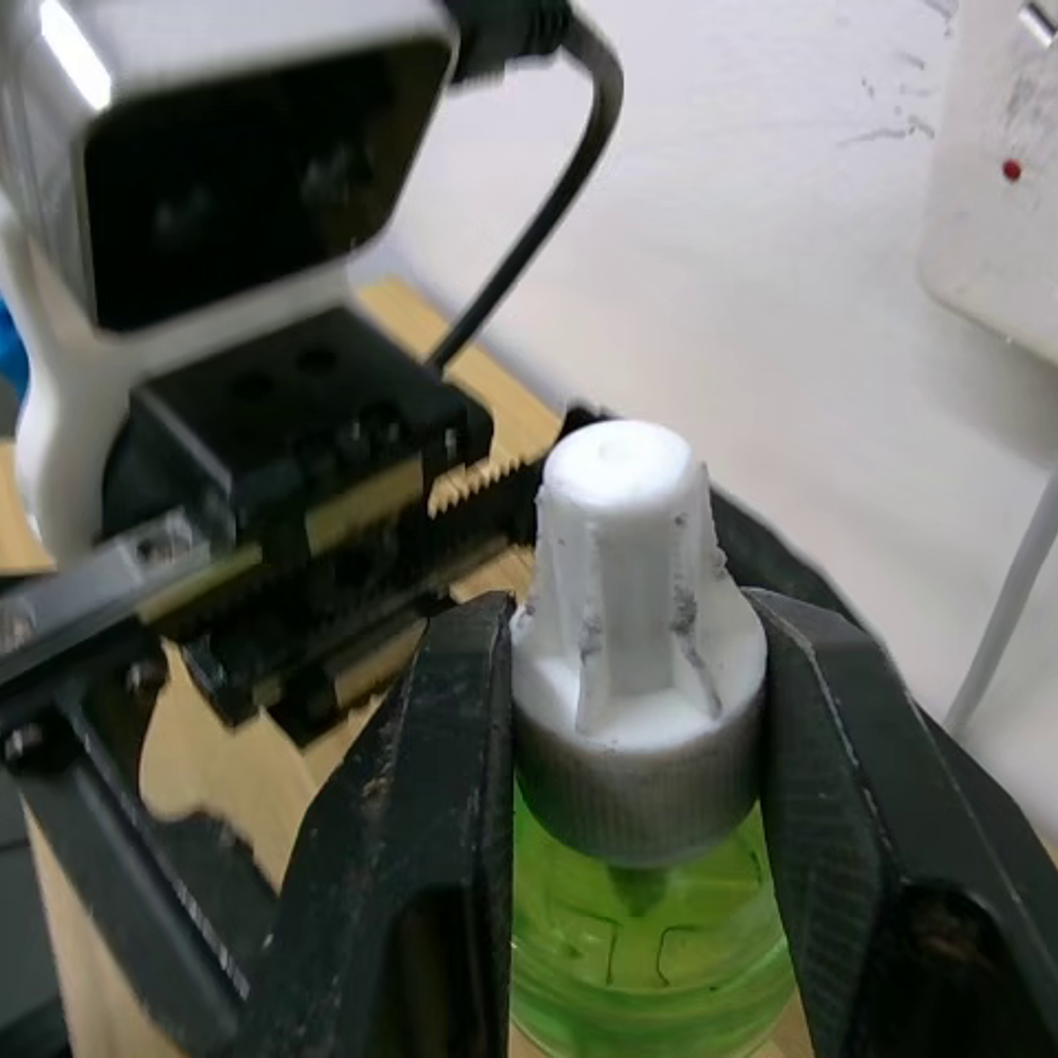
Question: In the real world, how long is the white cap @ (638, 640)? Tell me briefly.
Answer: That's around 43 mm.

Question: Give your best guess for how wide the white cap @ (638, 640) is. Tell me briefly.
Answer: Somewhere near 24 mm.

